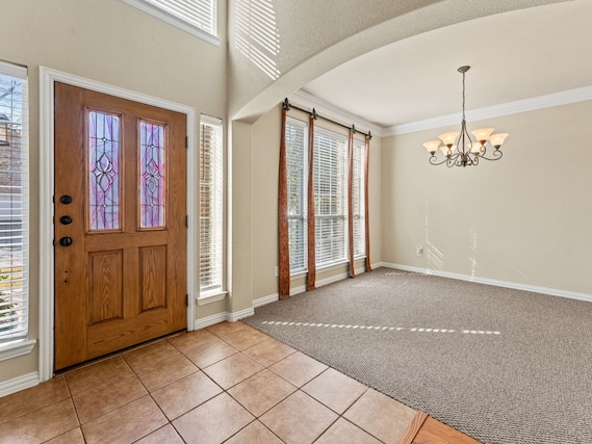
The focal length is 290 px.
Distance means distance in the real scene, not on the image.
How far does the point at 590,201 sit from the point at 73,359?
226 inches

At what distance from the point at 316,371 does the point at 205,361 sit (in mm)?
884

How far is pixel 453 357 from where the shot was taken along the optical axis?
227 cm

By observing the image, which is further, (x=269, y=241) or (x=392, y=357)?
(x=269, y=241)

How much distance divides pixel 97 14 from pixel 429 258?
5255 millimetres

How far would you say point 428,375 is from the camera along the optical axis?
2.03 metres

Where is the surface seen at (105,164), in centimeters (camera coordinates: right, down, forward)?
(-147, -44, 232)

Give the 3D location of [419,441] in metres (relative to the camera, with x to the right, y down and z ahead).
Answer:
(0.63, 1.12, 1.44)

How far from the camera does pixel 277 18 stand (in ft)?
8.08

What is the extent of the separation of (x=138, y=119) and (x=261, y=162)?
1422 millimetres

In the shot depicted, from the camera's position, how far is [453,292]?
396 centimetres

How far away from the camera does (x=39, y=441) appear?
1552 mm

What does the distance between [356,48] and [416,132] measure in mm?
3555

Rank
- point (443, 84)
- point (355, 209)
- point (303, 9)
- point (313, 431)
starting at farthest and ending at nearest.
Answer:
1. point (355, 209)
2. point (443, 84)
3. point (303, 9)
4. point (313, 431)

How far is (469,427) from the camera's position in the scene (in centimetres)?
154

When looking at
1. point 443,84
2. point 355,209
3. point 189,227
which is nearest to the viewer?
point 189,227

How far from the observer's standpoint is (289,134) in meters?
3.91

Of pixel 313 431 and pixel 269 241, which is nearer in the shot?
pixel 313 431

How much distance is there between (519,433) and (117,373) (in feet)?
8.41

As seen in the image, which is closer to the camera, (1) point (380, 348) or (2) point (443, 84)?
(1) point (380, 348)

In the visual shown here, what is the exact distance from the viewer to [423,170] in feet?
16.6

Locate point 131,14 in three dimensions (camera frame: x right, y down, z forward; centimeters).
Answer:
(-131, -166, 237)

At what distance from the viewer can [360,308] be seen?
3420mm
